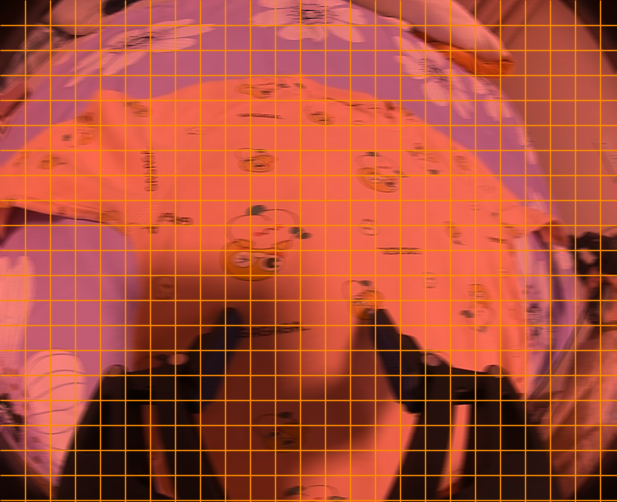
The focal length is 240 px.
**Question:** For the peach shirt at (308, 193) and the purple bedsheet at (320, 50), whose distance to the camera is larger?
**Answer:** purple bedsheet

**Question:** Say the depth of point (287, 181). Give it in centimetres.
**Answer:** 14.6

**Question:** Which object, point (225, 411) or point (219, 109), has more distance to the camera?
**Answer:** point (219, 109)

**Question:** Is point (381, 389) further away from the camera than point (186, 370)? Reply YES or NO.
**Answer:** YES

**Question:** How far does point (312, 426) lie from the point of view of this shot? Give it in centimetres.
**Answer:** 9.4

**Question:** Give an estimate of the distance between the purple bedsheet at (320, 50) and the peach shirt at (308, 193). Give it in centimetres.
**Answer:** 29.1

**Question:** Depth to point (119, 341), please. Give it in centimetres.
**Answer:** 8.4

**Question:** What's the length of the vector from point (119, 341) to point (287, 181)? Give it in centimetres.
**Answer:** 13.5

